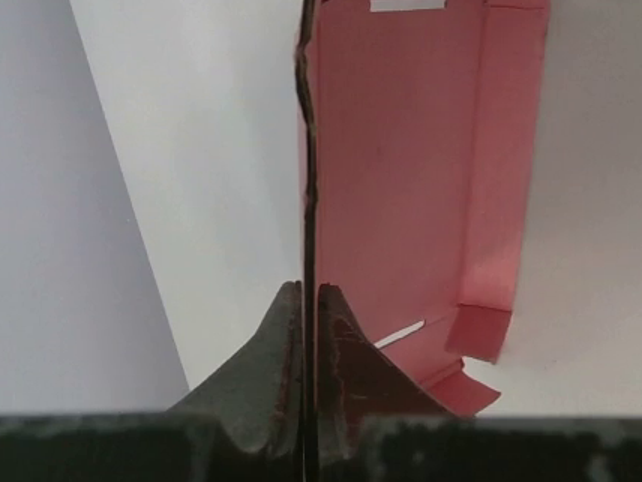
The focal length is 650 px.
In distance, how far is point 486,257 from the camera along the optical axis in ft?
0.823

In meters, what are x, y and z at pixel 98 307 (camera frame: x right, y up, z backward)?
(-0.214, -0.063, -0.620)

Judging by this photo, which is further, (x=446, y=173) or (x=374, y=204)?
(x=446, y=173)

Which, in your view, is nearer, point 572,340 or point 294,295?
point 294,295

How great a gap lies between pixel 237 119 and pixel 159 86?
116mm

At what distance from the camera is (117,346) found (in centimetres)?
62.4

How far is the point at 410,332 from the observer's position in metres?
0.238

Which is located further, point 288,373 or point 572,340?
point 572,340

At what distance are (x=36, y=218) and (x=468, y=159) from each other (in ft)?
1.616

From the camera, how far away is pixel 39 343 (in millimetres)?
587

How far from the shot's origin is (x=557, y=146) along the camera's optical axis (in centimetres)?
23.1

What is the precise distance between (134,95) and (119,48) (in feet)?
0.141

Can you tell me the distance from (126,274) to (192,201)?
7.34 inches

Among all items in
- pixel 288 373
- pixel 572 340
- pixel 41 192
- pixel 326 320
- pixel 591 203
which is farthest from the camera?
pixel 41 192

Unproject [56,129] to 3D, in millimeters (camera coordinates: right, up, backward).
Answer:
(-262, 110, -633)

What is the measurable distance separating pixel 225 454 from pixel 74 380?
61.1cm

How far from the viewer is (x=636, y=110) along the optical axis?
20.5cm

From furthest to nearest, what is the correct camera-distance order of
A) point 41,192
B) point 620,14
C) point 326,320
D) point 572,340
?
point 41,192, point 572,340, point 620,14, point 326,320

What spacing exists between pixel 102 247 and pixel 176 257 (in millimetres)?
127

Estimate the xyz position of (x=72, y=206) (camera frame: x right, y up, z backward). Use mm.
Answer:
(-242, 34, -626)

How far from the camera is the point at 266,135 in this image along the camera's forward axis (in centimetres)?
38.5

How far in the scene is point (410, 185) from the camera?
0.216 metres

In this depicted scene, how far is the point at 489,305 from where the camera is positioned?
0.259 m
